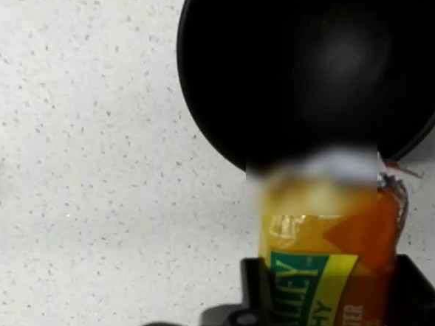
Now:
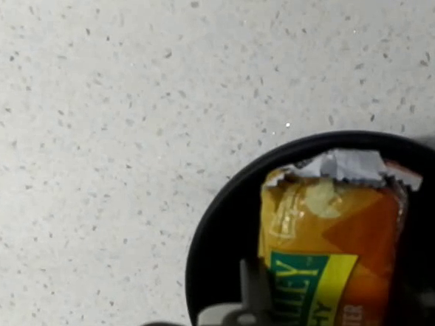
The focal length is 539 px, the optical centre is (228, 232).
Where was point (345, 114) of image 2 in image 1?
out of view
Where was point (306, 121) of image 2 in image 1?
out of view
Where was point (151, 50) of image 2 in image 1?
out of view
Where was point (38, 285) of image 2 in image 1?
[39, 99]
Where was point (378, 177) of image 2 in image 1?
on the gripper
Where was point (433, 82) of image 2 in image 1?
out of view
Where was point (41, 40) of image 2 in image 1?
out of view
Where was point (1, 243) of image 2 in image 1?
[1, 59]
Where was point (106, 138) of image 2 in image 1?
out of view
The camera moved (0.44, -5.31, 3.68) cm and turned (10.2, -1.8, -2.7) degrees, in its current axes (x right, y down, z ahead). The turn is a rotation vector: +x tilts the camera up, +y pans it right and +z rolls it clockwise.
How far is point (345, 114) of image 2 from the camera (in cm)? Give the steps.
In image 1: out of view, so can't triangulate
Depth by eye: about 23.7 cm
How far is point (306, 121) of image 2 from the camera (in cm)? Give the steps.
In image 1: out of view, so can't triangulate
Depth by eye: about 24.0 cm
